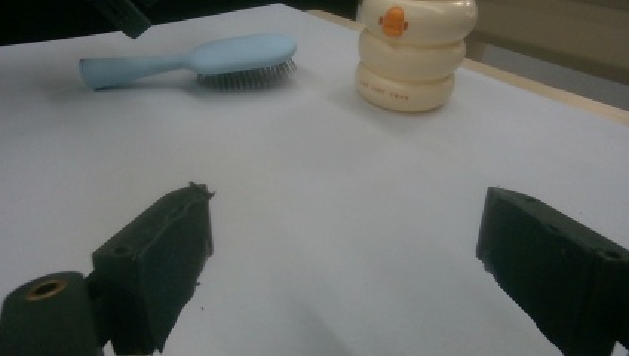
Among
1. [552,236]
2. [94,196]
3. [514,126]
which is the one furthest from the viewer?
[514,126]

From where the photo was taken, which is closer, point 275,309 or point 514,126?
point 275,309

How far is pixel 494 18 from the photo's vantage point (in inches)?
59.79

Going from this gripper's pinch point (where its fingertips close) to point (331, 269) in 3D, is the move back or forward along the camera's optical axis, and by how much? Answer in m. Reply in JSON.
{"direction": "forward", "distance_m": 0.073}

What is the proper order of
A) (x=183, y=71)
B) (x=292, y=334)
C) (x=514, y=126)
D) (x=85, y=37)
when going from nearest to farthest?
(x=292, y=334)
(x=514, y=126)
(x=183, y=71)
(x=85, y=37)

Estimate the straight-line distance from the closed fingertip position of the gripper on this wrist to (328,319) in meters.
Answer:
0.081

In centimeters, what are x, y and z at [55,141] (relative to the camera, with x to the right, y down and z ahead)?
(-21.4, -3.1, 26.5)

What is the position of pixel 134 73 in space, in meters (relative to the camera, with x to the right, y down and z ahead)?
(-0.186, -0.110, 0.332)

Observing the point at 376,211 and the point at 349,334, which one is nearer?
the point at 349,334

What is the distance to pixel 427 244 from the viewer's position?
0.201 m

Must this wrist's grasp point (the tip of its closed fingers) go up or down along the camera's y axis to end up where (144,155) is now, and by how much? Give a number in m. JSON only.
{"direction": "up", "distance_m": 0.027}

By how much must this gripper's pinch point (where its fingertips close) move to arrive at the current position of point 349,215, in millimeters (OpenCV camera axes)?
(15, 17, 104)

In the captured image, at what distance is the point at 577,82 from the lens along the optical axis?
1.424 m

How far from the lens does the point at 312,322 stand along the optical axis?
0.530 feet

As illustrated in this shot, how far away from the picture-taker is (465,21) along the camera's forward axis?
273mm

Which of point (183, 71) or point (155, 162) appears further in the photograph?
point (183, 71)

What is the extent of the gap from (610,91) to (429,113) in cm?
159.2

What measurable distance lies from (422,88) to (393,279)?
19.4cm

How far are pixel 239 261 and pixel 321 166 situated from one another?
10.1cm

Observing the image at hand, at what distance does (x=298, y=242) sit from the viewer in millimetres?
198

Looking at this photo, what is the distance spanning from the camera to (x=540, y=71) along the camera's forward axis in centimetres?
150.0

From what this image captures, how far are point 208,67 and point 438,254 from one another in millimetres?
273

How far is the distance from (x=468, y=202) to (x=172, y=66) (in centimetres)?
30.6

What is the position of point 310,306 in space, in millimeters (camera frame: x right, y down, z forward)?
(-1, 67, 168)

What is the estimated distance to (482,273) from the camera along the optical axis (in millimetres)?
186

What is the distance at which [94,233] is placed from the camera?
0.646ft

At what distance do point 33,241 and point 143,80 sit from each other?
21.9cm
